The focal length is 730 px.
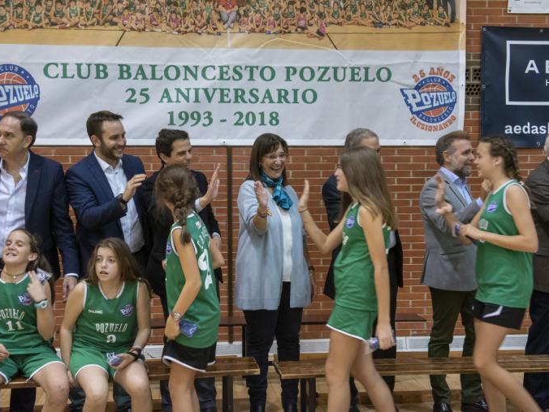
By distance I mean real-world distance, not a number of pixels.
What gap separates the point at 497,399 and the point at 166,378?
1.93 metres

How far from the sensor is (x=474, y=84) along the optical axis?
21.1 ft

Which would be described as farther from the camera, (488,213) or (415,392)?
(415,392)

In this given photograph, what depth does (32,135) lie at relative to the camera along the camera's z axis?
4508 mm

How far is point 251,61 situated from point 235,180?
1015mm

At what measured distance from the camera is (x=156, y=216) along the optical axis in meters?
4.42

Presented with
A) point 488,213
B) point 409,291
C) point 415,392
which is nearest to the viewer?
point 488,213

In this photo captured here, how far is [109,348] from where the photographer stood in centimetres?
431

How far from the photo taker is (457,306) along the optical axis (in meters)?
4.86

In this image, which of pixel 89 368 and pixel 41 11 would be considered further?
pixel 41 11

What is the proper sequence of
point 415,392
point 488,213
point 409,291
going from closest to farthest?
1. point 488,213
2. point 415,392
3. point 409,291

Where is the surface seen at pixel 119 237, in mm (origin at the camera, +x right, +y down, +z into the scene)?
(-971, 199, 4590)

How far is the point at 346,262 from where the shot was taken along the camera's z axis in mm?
3836

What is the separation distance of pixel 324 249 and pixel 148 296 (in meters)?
1.11

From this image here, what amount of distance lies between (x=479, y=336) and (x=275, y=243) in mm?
1366

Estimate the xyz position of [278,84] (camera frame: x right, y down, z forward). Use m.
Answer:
(0.03, -1.02, 6.16)

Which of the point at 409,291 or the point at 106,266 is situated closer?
the point at 106,266

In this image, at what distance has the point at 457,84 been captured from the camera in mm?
6383

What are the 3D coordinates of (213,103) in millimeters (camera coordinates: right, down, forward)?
(-512, -855, 6113)

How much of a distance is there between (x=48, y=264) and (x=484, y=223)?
8.41 feet

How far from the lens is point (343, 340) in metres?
3.79

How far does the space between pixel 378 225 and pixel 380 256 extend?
16 centimetres

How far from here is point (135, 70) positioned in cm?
602
